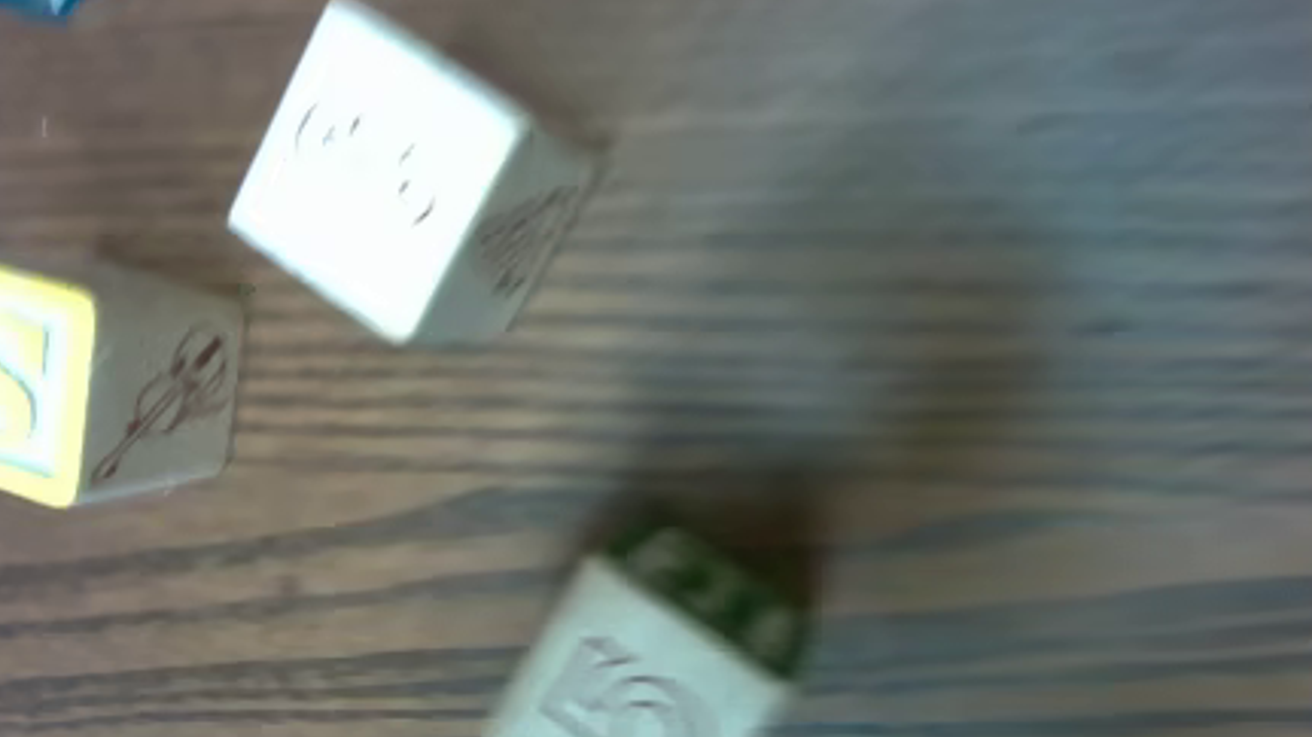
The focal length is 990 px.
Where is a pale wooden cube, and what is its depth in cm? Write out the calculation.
Location: (409, 199)
Edges: (282, 109), (538, 279)
Apparent size = √((538 - 282)² + (279 - 109)²) = 307 px
Real size ≈ 3.9 cm
Depth = focal length × real size / apparent size = 990 × 3.9 / 307 = 12.6 cm
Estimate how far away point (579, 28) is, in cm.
14.0
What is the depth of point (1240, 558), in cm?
13.3
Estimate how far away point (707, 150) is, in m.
0.139
